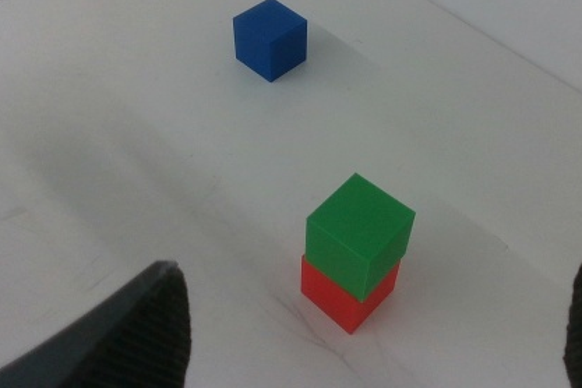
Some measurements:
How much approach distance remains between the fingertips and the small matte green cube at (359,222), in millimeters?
It's 243 mm.
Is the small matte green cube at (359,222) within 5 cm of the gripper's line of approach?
no
